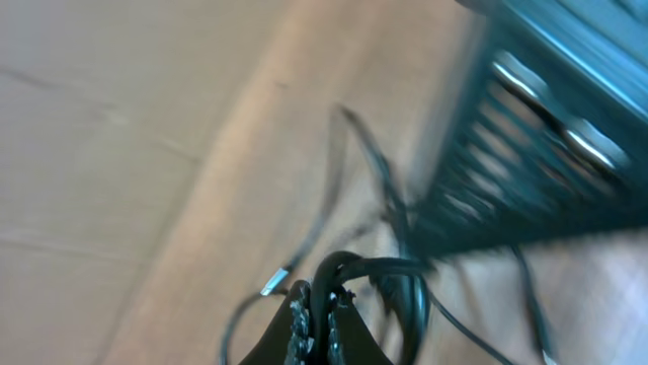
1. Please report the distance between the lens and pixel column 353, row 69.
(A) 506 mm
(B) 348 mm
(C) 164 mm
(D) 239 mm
B
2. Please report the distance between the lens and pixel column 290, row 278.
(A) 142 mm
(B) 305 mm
B
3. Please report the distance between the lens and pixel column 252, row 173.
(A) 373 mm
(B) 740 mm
A
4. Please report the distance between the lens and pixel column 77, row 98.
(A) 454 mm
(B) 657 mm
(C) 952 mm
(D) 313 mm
D
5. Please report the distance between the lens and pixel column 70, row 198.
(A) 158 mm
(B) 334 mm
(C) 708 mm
B
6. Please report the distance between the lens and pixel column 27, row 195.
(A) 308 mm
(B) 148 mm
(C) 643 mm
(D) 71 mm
A
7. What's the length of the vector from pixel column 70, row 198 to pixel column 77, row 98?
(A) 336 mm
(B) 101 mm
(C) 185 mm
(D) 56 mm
B
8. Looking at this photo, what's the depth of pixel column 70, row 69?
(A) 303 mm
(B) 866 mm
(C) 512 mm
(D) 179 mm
A
